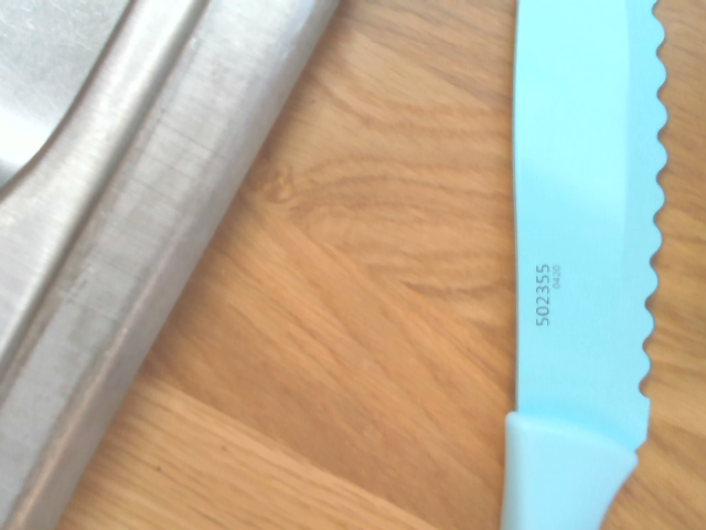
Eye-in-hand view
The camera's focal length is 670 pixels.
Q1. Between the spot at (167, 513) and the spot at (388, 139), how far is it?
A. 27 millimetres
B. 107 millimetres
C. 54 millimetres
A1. B. 107 millimetres

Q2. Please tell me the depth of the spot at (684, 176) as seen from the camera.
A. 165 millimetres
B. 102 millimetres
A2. A. 165 millimetres

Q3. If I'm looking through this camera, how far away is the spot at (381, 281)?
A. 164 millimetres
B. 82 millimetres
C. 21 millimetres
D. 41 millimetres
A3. A. 164 millimetres

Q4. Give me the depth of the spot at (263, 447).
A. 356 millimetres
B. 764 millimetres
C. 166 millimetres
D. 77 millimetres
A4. C. 166 millimetres

